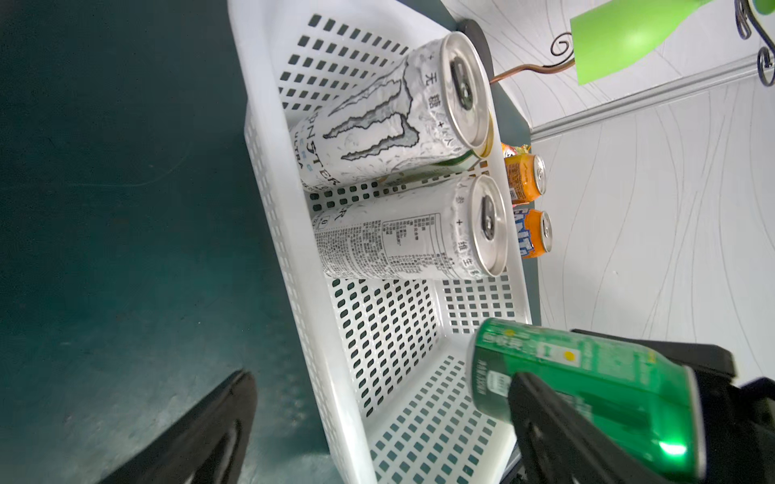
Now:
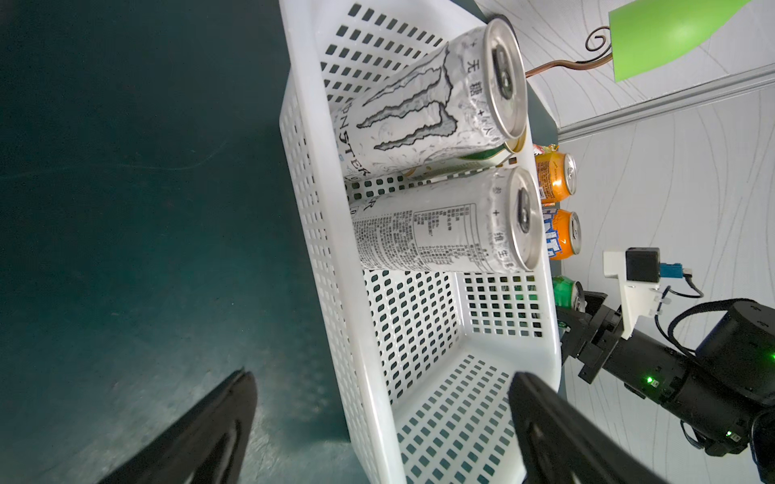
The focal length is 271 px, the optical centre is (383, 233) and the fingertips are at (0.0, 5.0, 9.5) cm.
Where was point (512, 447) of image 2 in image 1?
[492, 446]
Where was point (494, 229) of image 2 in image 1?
[458, 238]
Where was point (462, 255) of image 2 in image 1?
[429, 264]
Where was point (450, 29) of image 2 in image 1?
[415, 38]
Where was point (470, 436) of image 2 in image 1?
[449, 438]
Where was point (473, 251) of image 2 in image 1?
[440, 260]
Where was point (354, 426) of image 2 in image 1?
[332, 438]
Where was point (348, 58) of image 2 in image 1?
[312, 67]
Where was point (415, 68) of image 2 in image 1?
[377, 79]
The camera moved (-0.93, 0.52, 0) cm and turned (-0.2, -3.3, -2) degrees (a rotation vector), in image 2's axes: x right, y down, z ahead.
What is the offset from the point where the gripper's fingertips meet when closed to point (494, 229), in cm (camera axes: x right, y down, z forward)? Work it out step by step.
Match in image 1: (458, 238)
Lens distortion: small
With the camera's turn undone = (458, 238) rotated by (0.2, 3.3, 2) degrees = (475, 240)
Parallax in x = 475 - 494 = -19 px
Pixels from centre = 475 - 383 = 92 px
Depth = (focal length · move right - pixels from centre · move ahead) / parallax = (271 · (-0.93) - 92 · 0) / (-19) = (-252.03 - 0) / (-19) = -252.03 / (-19) = 13.3 cm
Right of the camera = (x - centre x) · depth / focal length = (494 - 383) · 13.3 / 271 = 5.4 cm
Down from the camera = (y - centre y) · depth / focal length = (229 - 233) · 13.3 / 271 = -0.2 cm
From the fingertips = (right, down, depth) - fingertips = (5.4, -0.2, 13.3) - (0.0, 5.0, 9.5) = (5.4, -5.2, 3.8) cm
If I closed now, would that point be between the fingertips? no
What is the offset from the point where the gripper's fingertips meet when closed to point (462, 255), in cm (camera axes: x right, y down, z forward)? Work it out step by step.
Match in image 1: (429, 264)
Lens distortion: small
With the camera's turn undone = (429, 264) rotated by (0.2, 3.3, 2) degrees = (444, 265)
Parallax in x = 444 - 462 = -18 px
Pixels from centre = 444 - 383 = 61 px
Depth = (focal length · move right - pixels from centre · move ahead) / parallax = (271 · (-0.93) - 61 · 0) / (-18) = (-252.03 - 0) / (-18) = -252.03 / (-18) = 14.0 cm
Right of the camera ≈ 4.0 cm
Down from the camera ≈ 1.0 cm
From the fingertips = (right, down, depth) - fingertips = (4.0, 1.0, 14.0) - (0.0, 5.0, 9.5) = (4.0, -4.0, 4.5) cm
If I closed now, would that point be between the fingertips? no
